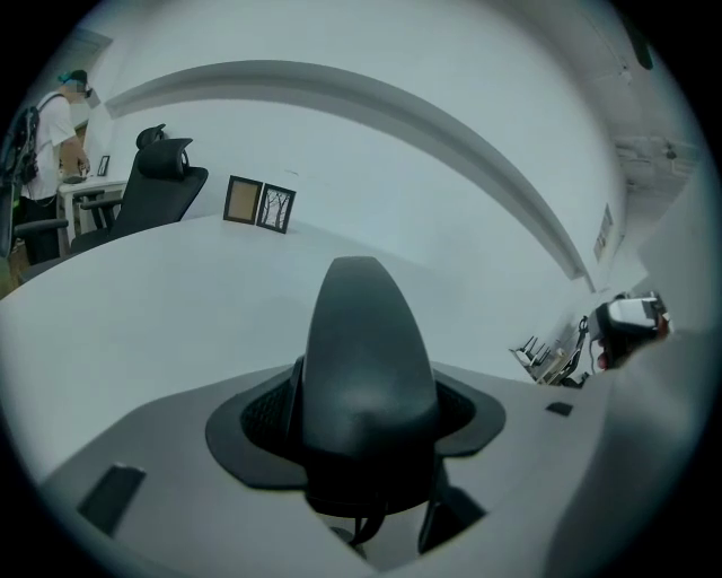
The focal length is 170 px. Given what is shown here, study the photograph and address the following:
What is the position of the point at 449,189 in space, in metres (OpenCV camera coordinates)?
(0.476, -0.525, 0.775)

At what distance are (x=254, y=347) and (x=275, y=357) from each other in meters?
0.03

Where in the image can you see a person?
[46,137]

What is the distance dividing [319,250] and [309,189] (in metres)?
0.45

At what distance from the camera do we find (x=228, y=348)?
14.8 cm

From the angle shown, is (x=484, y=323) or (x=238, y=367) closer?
(x=238, y=367)

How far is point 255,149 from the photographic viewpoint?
25.10 inches

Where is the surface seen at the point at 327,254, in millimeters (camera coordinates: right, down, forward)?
(-103, -103, 525)

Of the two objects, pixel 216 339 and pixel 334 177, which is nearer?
pixel 216 339

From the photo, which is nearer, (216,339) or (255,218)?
(216,339)

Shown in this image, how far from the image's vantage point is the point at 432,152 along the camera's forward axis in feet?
2.27

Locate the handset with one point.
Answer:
(628, 320)

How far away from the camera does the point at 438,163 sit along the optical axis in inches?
28.20

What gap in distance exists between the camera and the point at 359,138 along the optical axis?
0.66m

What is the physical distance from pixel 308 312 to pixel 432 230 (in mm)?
859

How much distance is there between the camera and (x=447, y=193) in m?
0.79

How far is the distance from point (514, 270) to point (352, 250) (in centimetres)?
123.5

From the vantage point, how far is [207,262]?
24.8 cm

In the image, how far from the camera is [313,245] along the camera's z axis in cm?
54.9
